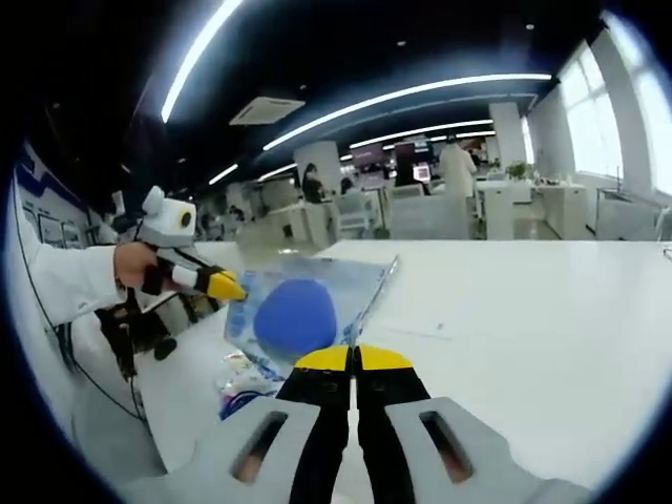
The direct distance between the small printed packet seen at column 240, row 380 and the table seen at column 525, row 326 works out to 58 cm.
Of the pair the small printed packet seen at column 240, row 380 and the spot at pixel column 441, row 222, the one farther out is the spot at pixel column 441, row 222.
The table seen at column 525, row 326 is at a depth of 34 cm.
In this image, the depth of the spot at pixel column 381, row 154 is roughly 334 cm.
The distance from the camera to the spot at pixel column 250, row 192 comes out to 487 cm.
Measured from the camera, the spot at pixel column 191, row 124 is 255 cm away.
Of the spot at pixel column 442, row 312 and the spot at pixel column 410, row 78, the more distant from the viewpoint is the spot at pixel column 410, row 78.
